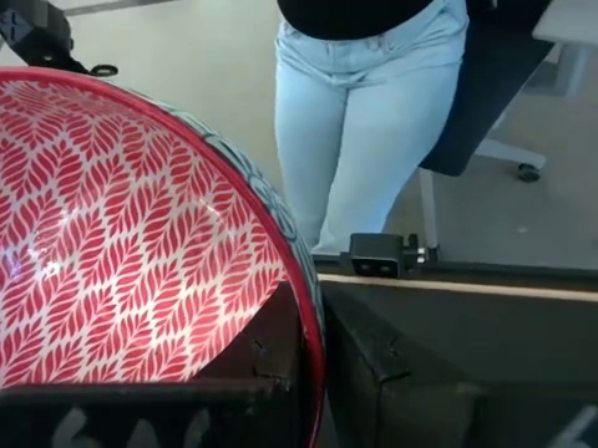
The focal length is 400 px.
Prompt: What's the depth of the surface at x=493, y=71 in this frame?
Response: Estimated at 29 in.

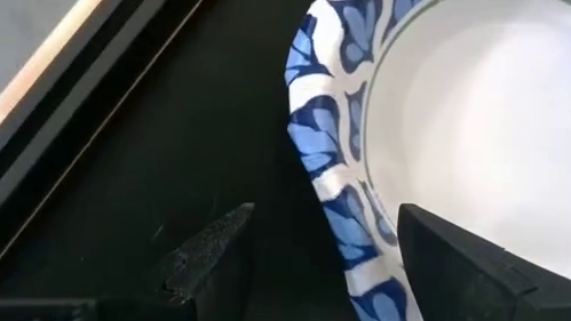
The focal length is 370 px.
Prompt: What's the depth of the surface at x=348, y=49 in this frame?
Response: Estimated at 4 in.

